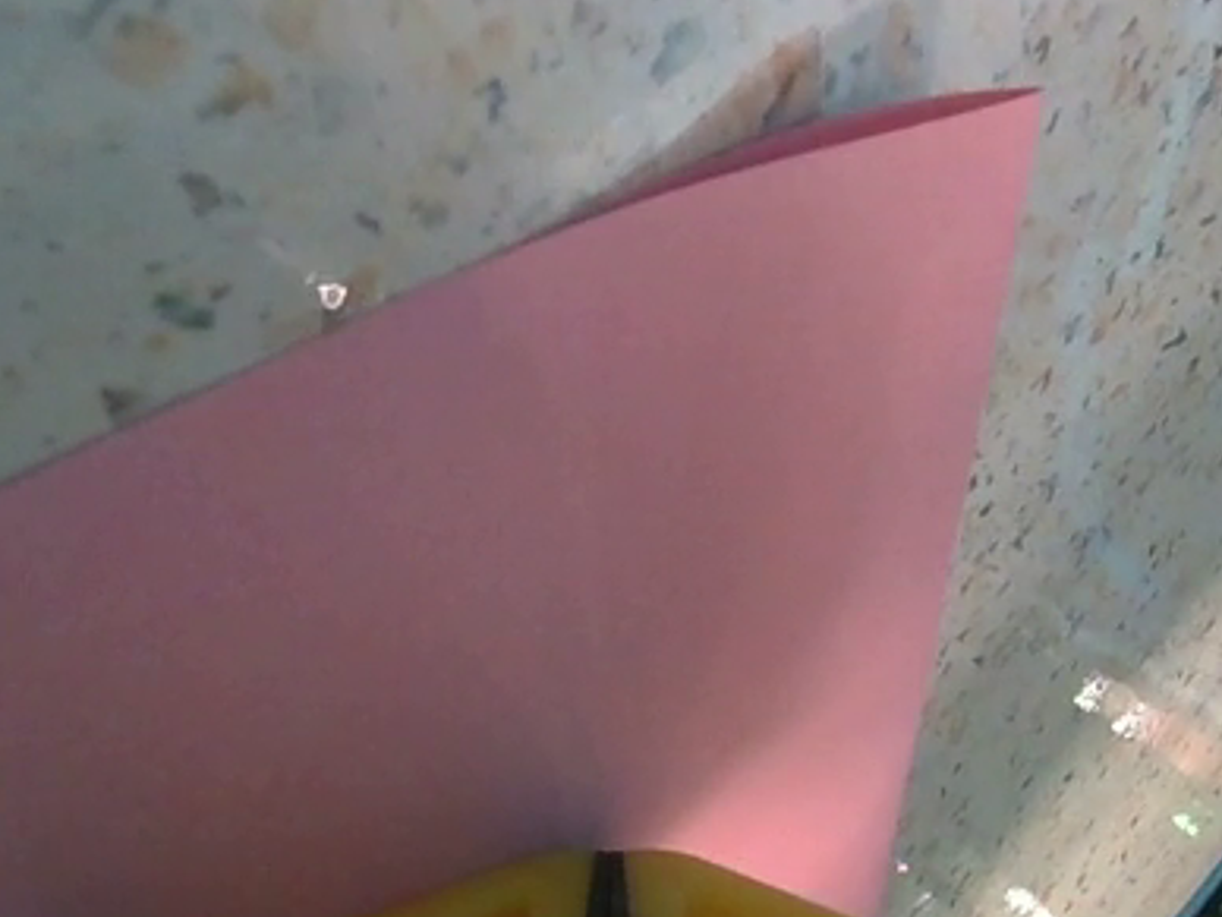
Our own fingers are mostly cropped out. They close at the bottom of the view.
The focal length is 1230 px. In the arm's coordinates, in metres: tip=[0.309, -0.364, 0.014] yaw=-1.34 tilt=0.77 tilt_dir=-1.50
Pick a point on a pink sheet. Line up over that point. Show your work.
Pink sheet: pixel (568, 553)
Where the gripper would land: (588, 896)
Offset right in the picture ≈ -0.002 m
Offset up in the picture ≈ 0.034 m
Picture right, in the arm's axes = (cos(yaw), sin(yaw)) = (cos(-1.34), sin(-1.34)) = (0.229, -0.973)
Picture up, in the arm's axes = (-sin(yaw), cos(yaw)) = (0.973, 0.229)
Move = offset right × picture right + offset up × picture up = -0.002 × (0.229, -0.973) + 0.034 × (0.973, 0.229) = (0.033, 0.010) m
Goal = tip + move = (0.309, -0.364) + (0.033, 0.010) = (0.342, -0.354) m
Length of the move = √(0.033² + 0.010²) = 0.034 m
Already lined up (within 0.02 m)? 0.034 ≥ 0.02, so no
